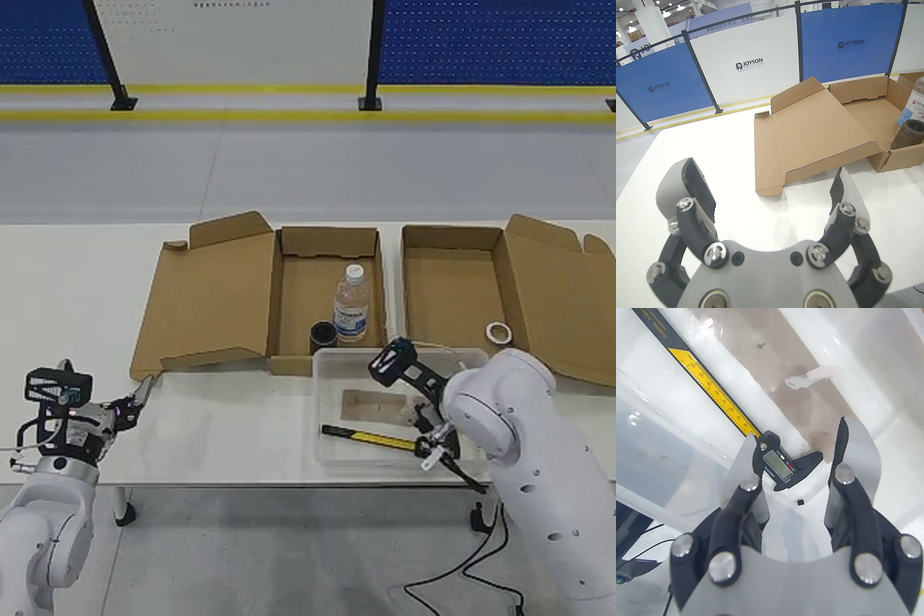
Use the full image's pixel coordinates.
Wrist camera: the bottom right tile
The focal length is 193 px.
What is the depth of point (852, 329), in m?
0.183
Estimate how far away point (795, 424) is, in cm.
21.1
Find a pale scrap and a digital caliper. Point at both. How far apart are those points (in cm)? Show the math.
Pale scrap: pixel (808, 378), depth ~ 19.4 cm
Digital caliper: pixel (780, 464), depth ~ 21.1 cm
Difference across the image ~ 9.4 cm
Depth difference = 21.1 - 19.4 = 1.7 cm
Distance = sqrt(difference across the image**2 + depth difference**2) = sqrt(9.4**2 + 1.7**2) = 9.6 cm
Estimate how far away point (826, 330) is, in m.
0.180
